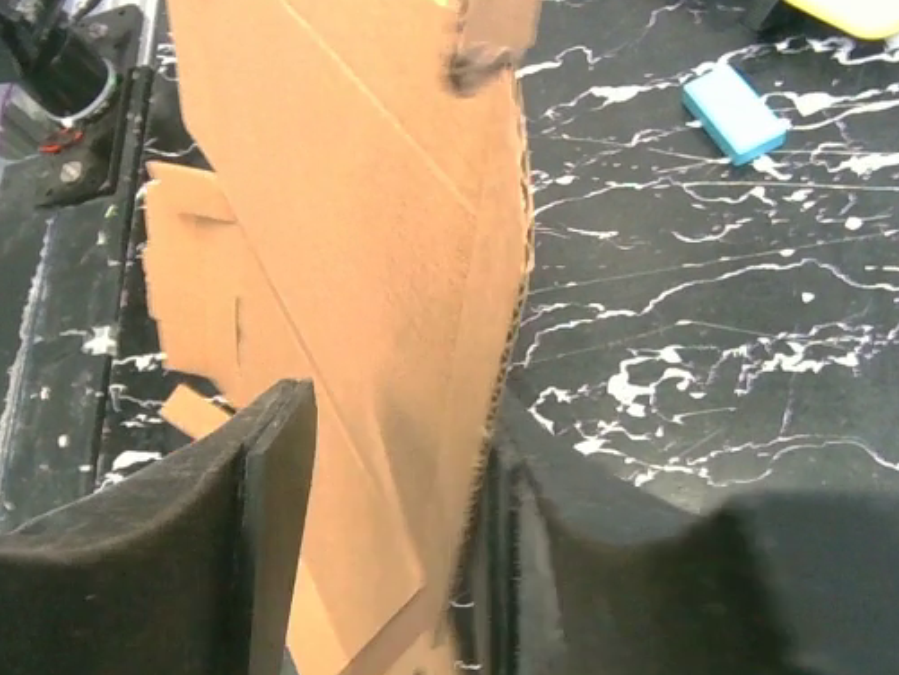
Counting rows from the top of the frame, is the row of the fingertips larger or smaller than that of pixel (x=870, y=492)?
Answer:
The row number is smaller for the fingertips.
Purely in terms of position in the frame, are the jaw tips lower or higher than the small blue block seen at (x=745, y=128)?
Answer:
In the frame, the jaw tips appear lower than the small blue block seen at (x=745, y=128).
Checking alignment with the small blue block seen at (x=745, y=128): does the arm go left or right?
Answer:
Going by the photo, right.
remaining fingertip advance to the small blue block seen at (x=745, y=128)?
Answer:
9.4in forward.
